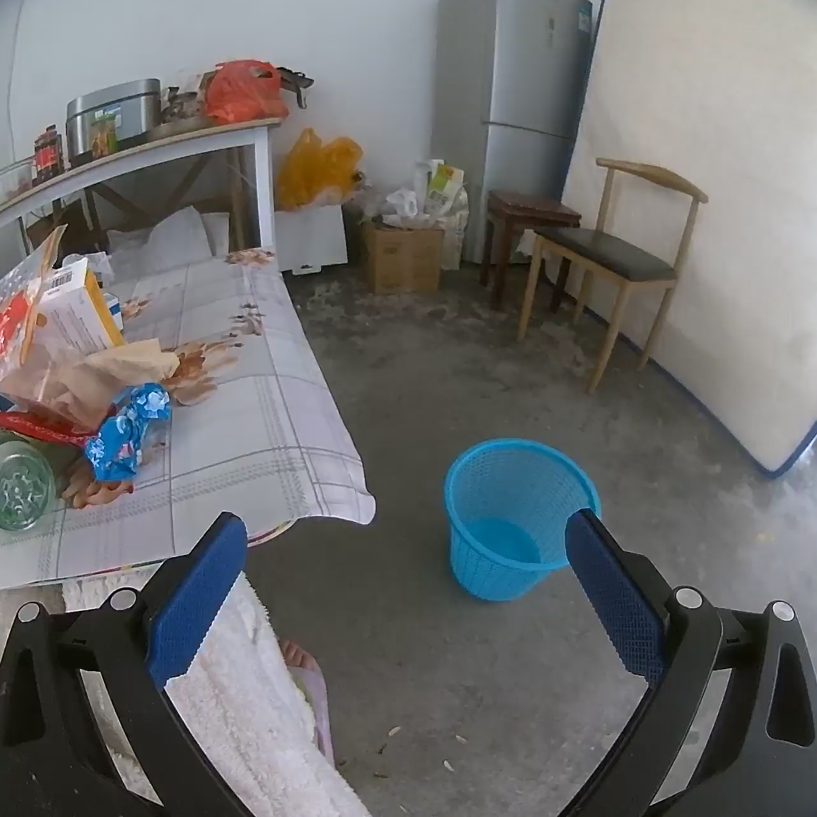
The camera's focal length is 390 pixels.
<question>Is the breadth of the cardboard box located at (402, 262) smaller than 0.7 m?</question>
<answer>yes</answer>
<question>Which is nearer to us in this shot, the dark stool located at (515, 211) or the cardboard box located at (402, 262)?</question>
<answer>the dark stool</answer>
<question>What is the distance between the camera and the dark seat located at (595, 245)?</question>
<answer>1.02 m</answer>
